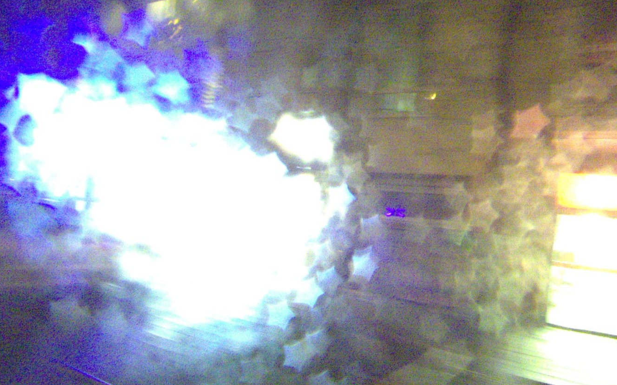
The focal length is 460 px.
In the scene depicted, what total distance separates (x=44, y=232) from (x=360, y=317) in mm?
4675

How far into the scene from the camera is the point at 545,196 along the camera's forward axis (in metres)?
9.05

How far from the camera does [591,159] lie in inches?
344

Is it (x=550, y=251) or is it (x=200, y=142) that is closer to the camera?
(x=550, y=251)

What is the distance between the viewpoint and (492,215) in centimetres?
937

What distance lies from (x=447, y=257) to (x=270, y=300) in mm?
3653

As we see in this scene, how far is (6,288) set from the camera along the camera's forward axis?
5929 millimetres

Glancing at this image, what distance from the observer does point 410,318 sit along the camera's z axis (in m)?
5.97

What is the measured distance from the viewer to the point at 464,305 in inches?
223

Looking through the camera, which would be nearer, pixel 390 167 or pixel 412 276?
pixel 412 276

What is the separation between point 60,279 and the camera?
6563mm

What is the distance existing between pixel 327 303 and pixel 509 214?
679 centimetres

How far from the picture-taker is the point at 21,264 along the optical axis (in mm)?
6101

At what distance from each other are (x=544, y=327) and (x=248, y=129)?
29.0ft

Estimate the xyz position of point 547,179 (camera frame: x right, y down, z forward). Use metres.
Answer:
(4.72, -0.23, 9.08)

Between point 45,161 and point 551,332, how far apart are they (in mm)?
18368

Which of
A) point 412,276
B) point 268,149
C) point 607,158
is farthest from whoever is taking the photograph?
point 268,149

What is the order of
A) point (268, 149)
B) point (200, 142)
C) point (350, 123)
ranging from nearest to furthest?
point (350, 123) → point (268, 149) → point (200, 142)

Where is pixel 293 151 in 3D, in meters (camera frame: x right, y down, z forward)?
(-0.38, -1.03, 12.30)

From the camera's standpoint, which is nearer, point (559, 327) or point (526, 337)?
point (526, 337)

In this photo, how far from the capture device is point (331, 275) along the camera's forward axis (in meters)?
3.85

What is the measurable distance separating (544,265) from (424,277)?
4.23 m

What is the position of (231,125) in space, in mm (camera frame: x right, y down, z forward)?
(-2229, -1874, 13572)
